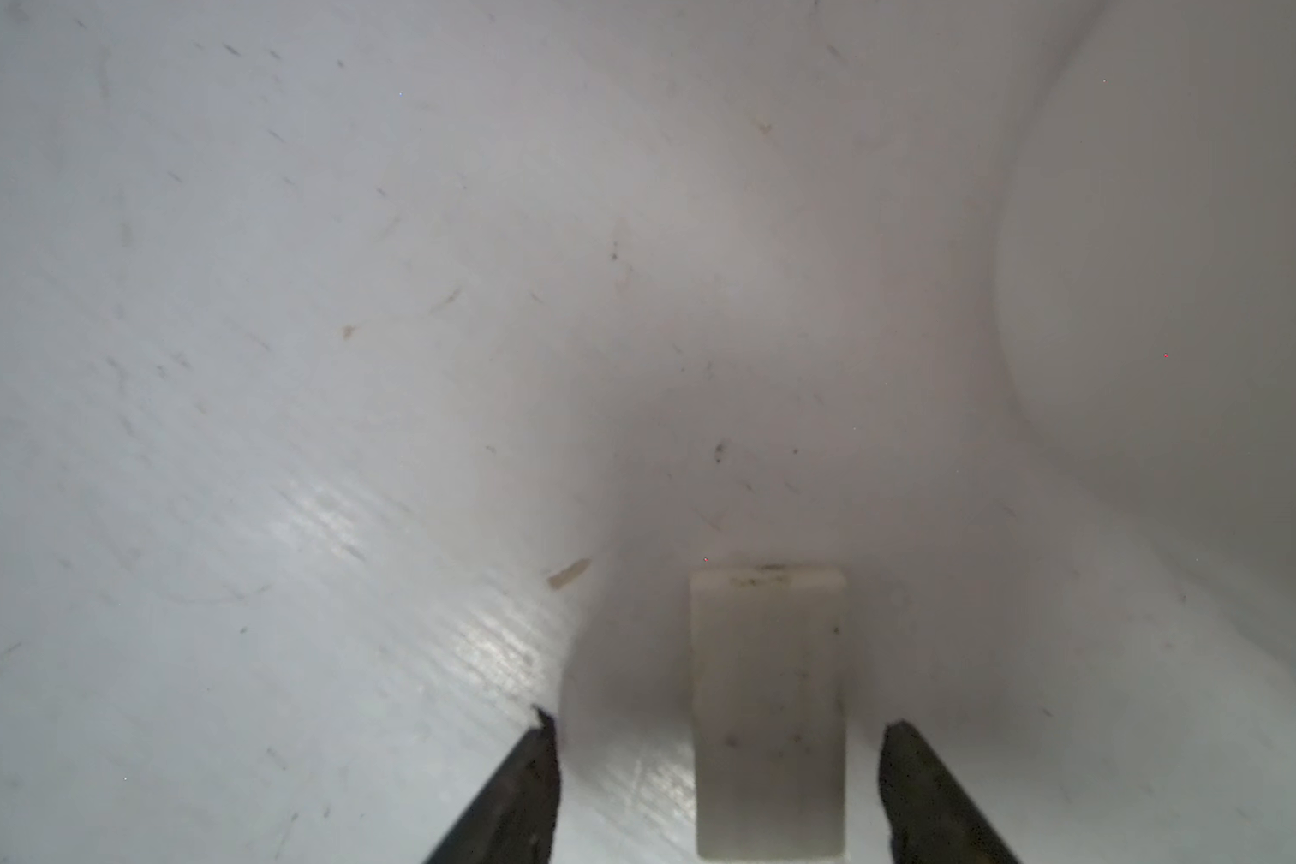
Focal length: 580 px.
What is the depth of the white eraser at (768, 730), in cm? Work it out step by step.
Real span ≈ 4.6 cm
Edges: (768, 568), (768, 860)
Span in the image = 860 - 568 = 292 px
Distance from the camera = focal length * real span / span in the image = 580 * 4.6 / 292 = 9.1 cm
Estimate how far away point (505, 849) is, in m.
0.074
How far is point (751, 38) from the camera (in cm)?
8.8
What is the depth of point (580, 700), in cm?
10.1
